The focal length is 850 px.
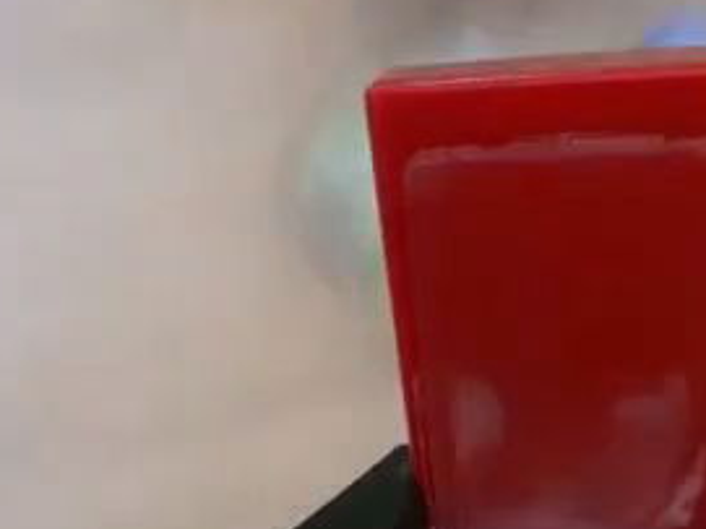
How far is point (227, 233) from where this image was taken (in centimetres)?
21.3

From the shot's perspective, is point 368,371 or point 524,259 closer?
point 524,259

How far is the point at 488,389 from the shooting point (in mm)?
83

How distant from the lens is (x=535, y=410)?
3.27 inches

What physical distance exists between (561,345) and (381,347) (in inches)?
5.38

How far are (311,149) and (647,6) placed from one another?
0.12m

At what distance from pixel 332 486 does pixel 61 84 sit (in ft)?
0.37

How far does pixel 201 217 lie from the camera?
21.2 cm

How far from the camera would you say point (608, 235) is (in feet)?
0.25

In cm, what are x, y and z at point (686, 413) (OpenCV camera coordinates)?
(3.4, 1.5, 8.1)

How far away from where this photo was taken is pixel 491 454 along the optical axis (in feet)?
0.28

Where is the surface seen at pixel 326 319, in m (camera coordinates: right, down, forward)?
(-0.006, 0.014, 0.214)

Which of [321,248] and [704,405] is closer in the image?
[704,405]

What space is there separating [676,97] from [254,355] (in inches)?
5.83

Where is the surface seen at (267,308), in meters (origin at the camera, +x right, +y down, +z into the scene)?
(-0.020, 0.011, 0.211)

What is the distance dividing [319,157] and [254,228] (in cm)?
2.6

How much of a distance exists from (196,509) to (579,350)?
0.14 metres

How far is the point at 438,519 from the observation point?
8.8 cm

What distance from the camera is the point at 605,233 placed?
0.254ft

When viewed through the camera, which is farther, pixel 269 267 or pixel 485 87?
pixel 269 267

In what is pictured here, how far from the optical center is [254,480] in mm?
201
